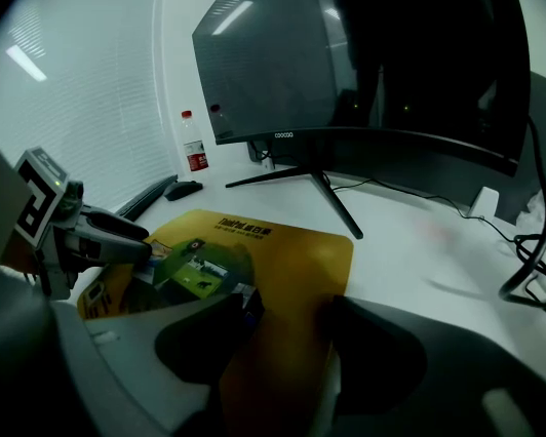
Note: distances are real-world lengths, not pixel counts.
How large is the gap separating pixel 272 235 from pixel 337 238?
7.6 cm

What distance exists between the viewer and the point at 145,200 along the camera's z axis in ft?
1.170

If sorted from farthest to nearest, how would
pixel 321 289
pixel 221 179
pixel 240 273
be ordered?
pixel 221 179
pixel 240 273
pixel 321 289

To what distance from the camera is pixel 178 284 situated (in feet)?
0.452

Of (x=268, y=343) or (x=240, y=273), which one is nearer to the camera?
(x=268, y=343)

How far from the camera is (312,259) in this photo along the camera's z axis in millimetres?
144

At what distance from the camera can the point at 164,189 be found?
1.518 feet

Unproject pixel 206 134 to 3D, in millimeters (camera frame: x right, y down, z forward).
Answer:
(-305, -380, 643)

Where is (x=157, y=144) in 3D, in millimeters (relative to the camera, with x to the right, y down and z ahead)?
(-485, -310, 543)

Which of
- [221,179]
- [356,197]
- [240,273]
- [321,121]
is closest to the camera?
[240,273]

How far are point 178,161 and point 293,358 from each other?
0.760 m

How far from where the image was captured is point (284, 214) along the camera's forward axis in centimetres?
22.6

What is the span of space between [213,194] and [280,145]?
0.213 m

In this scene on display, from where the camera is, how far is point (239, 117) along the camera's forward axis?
31.1cm

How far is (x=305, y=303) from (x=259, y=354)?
0.162 feet

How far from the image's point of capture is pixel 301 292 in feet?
0.380

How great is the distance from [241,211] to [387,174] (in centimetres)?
26.7

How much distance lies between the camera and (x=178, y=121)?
0.547 m

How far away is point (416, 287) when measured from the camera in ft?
0.305

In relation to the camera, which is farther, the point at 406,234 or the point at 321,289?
the point at 406,234

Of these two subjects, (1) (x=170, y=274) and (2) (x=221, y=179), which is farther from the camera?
(2) (x=221, y=179)

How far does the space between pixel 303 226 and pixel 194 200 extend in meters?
0.269

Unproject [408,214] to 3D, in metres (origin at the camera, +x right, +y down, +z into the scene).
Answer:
(0.198, -0.007, 0.179)
